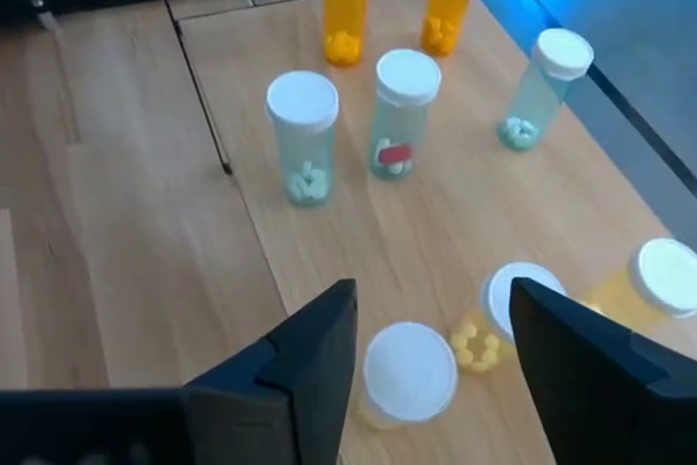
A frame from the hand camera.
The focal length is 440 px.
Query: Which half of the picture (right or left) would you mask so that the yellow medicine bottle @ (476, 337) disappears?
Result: right
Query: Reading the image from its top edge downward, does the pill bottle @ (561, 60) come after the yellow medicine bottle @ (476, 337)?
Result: no
